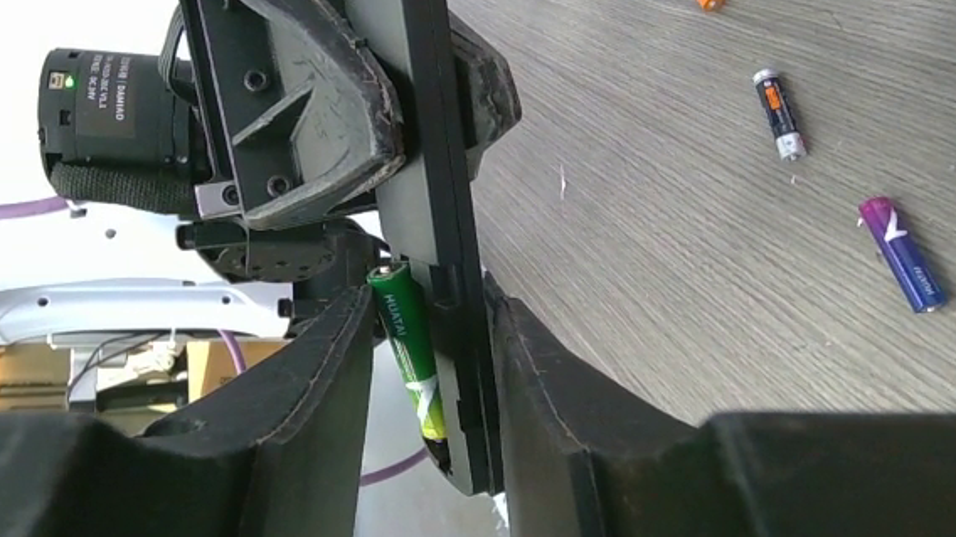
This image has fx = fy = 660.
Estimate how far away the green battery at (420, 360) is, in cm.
15.1
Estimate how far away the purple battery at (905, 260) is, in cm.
22.5
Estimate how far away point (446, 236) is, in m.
0.13
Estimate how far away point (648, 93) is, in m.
0.36
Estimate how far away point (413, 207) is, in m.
0.13
